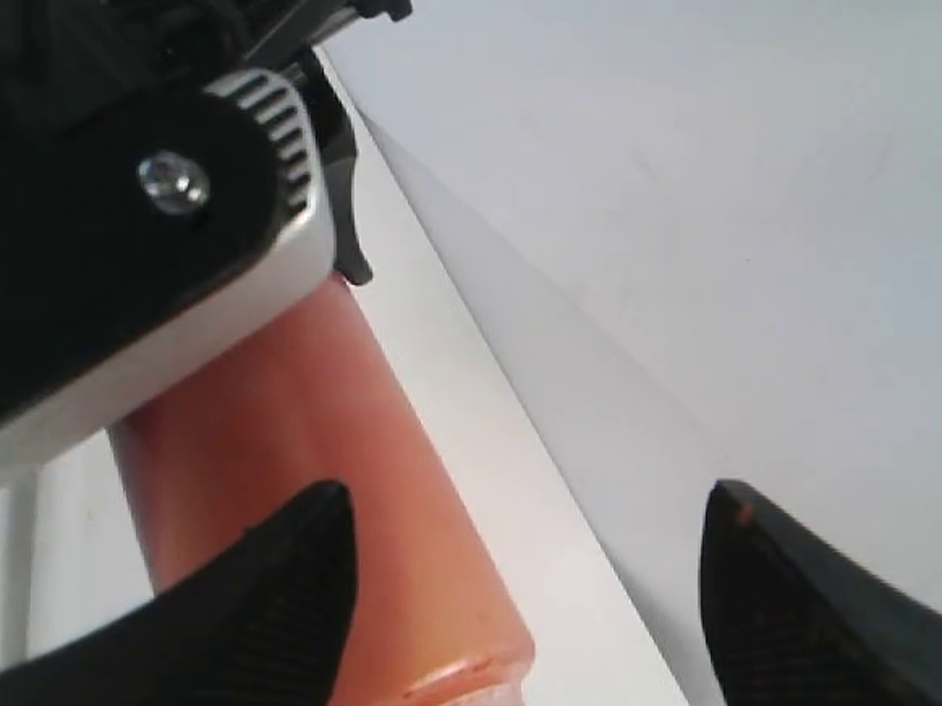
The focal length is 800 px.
- Vertically, in the tool's frame, how far is it from the tool tip's line to the bottle? Reply in plain English.
- To bring the jaws onto the bottle vertically in the wrist view, the gripper should travel 0.7 cm down.
- How far to the side of the end effector does the bottle lie? Reply in plain English.
- The TCP must translate sideways to align with the bottle, by 1.5 cm left.
- What's the distance to the bottle from the camera position? Reply in plain English.
- Along the camera's viewing axis, the bottle is 11.1 cm out.
